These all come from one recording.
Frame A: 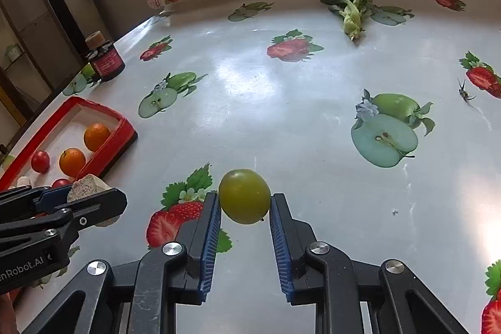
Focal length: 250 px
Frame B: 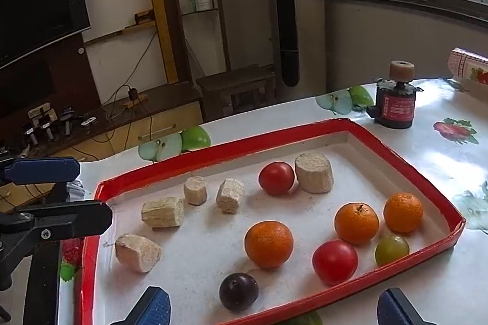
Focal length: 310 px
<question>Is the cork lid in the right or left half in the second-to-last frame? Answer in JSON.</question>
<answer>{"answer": "left"}</answer>
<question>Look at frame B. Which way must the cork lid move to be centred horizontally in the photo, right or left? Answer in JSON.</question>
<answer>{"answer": "left"}</answer>
